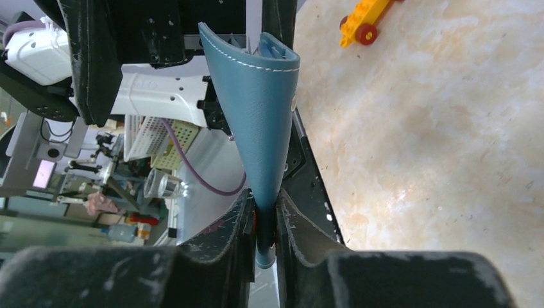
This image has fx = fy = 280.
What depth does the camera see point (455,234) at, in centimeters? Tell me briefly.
Point (455,234) lies at roughly 23.7 cm from the camera.
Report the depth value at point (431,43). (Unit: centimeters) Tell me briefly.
The distance from the camera to point (431,43) is 31.0 cm.
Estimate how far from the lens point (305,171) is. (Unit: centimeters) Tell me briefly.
The z-distance from the camera to point (305,171) is 42.0 cm.
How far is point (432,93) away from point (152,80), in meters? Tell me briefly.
The estimated distance from point (152,80) to point (432,93) is 0.369 m.
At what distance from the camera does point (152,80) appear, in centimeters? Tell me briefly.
Point (152,80) lies at roughly 40.8 cm from the camera.
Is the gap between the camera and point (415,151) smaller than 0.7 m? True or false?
True.
